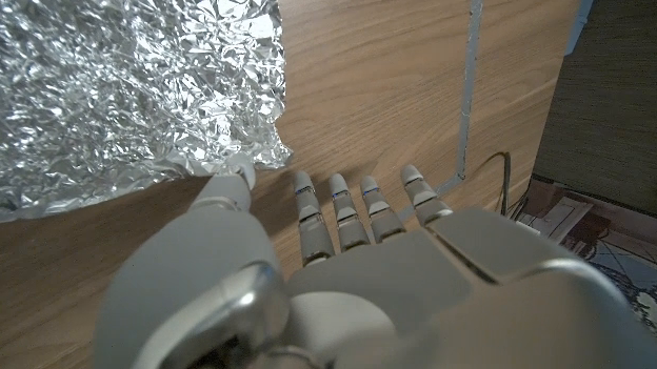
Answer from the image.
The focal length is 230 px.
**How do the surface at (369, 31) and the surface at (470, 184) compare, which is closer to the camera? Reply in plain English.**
It's the surface at (369, 31).

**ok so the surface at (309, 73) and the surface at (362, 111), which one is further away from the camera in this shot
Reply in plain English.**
My answer is the surface at (362, 111).

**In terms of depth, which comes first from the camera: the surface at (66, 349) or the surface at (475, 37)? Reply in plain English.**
The surface at (66, 349) is closer to the camera.

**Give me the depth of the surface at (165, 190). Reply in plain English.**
Roughly 17.1 cm from the viewpoint.

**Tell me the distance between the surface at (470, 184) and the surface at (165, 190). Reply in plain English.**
My estimate is 40.5 cm.

